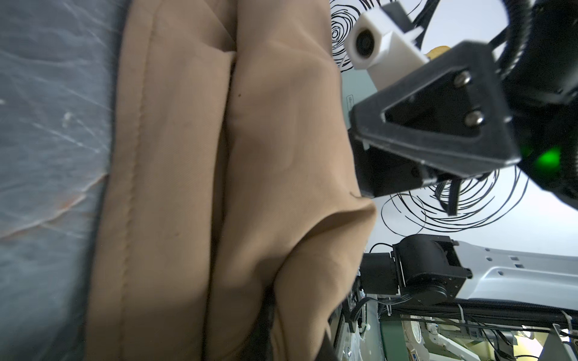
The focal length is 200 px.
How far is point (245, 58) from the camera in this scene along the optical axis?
0.09 metres

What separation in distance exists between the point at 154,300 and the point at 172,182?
0.03 metres

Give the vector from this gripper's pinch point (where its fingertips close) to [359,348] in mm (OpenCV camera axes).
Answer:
(110, 188, 212)

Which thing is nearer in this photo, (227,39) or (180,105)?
(180,105)

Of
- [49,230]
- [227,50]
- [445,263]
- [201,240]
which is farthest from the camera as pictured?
[445,263]

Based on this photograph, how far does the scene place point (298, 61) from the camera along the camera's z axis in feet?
0.30

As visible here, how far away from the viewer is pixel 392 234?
0.61 metres

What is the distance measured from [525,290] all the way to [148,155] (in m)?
0.45

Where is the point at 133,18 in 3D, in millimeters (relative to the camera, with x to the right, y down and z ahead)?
(-50, -50, 66)

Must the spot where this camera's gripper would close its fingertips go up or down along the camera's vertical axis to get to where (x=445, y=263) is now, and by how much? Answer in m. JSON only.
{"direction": "down", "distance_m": 0.061}

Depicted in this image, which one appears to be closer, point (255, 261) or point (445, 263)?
point (255, 261)

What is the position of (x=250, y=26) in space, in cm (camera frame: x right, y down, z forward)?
(-1.8, -6.9, 9.6)

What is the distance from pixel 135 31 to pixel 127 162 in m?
0.04

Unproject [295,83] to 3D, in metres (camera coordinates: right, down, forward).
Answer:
(0.004, -0.040, 0.088)

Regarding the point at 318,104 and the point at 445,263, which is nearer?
the point at 318,104

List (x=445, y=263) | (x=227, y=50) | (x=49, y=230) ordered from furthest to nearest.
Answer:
(x=445, y=263) > (x=227, y=50) > (x=49, y=230)

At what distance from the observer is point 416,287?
295 mm

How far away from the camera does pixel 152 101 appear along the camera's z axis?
6.7 centimetres

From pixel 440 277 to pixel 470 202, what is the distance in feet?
1.26

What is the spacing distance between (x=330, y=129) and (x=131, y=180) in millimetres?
75

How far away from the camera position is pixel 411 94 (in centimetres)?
11.7

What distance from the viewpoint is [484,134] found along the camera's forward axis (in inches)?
4.06

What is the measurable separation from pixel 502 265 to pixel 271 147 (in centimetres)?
38.6

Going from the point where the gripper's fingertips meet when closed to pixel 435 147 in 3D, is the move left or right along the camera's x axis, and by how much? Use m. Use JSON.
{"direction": "right", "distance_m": 0.078}

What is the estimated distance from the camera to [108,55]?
0.203 ft

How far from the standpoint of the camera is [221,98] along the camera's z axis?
84 millimetres

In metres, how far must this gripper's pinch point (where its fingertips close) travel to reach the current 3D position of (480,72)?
0.15
